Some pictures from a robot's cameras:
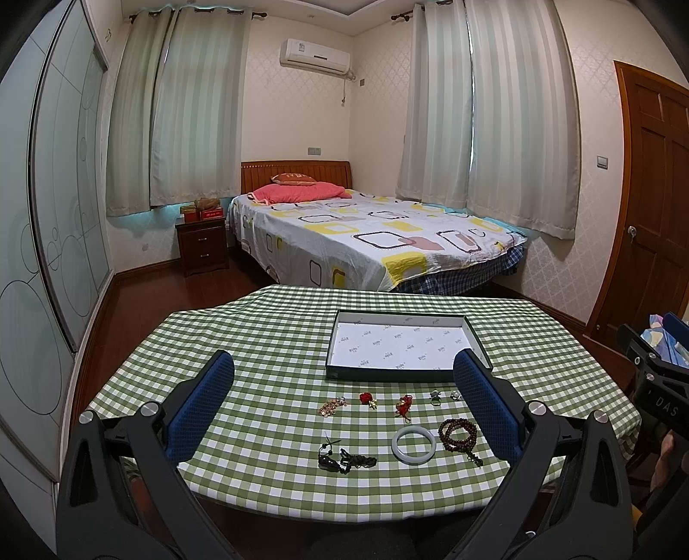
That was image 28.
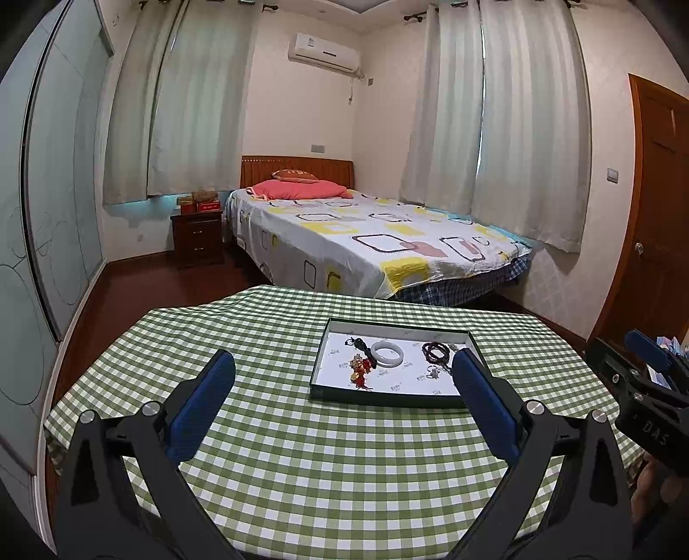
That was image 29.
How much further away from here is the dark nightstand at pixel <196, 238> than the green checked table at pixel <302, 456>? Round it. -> 1.7 meters.
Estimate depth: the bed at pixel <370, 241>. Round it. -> 1.0 meters.
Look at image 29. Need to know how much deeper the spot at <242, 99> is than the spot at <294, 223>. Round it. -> 0.7 meters.
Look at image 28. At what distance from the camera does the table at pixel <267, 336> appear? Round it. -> 0.6 meters.
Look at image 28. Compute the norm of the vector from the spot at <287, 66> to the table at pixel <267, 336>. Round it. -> 3.0 meters.
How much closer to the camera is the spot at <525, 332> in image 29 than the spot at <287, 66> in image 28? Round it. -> 1.6 meters.
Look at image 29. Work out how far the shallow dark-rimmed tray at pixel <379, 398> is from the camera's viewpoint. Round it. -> 0.4 meters.
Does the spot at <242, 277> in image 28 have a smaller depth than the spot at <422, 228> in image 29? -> No.
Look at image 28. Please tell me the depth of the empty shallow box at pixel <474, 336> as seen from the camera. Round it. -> 0.6 meters.
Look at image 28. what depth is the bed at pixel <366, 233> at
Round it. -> 1.2 meters.
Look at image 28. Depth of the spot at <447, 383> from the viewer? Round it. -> 0.5 meters.
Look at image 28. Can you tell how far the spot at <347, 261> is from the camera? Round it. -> 1.0 meters.
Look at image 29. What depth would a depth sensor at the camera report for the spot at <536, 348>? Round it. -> 0.6 meters.
